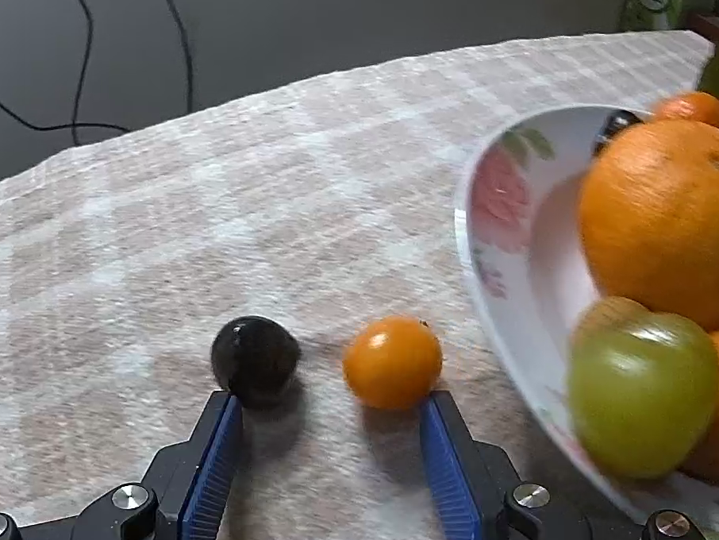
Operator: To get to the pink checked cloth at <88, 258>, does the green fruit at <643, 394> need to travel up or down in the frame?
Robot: up
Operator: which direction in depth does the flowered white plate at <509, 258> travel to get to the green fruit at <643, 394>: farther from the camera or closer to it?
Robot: closer
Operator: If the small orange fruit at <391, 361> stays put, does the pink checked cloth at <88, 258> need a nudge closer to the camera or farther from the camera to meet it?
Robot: closer
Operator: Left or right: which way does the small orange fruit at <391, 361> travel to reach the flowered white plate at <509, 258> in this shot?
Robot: right
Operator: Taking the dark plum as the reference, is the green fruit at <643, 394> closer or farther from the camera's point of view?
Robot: closer
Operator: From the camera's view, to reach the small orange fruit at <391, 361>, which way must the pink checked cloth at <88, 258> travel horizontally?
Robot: right
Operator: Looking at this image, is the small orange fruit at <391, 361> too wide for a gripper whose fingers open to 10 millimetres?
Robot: yes
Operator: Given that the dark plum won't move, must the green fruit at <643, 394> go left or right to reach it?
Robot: left
